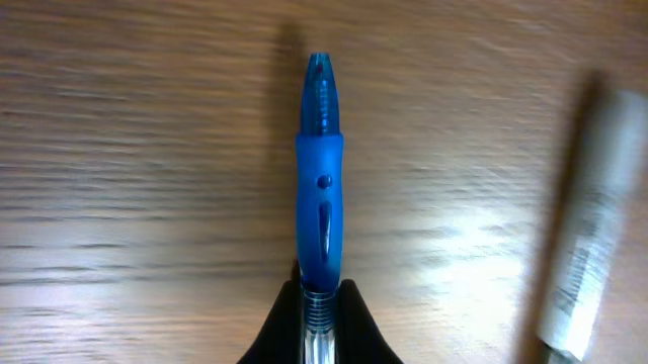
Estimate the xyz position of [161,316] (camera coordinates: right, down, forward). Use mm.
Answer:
(-48, 40, 97)

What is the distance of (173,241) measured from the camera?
8.8cm

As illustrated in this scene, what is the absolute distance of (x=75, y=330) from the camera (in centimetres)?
9.4

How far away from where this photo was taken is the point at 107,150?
77mm

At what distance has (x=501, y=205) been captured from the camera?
0.099 m

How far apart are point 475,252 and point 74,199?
4.47 inches

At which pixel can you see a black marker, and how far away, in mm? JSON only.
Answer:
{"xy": [586, 243], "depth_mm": 106}

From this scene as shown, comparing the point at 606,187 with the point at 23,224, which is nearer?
the point at 23,224

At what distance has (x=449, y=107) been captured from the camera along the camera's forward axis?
0.085 meters

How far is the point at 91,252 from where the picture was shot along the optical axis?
0.282 feet

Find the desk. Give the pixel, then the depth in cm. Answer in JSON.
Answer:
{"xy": [133, 182], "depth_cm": 8.1}

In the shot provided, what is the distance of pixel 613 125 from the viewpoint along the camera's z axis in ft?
0.308

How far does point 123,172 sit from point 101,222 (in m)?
0.016

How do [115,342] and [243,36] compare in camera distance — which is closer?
[243,36]

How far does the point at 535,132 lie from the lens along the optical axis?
9.1 cm

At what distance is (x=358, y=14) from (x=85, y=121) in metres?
0.067

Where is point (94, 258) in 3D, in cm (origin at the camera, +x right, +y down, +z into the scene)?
(-6.1, 2.0, 8.7)

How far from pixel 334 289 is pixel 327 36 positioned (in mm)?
61

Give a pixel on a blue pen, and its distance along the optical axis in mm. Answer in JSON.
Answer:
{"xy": [321, 192], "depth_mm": 77}

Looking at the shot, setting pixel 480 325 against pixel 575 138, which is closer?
pixel 575 138
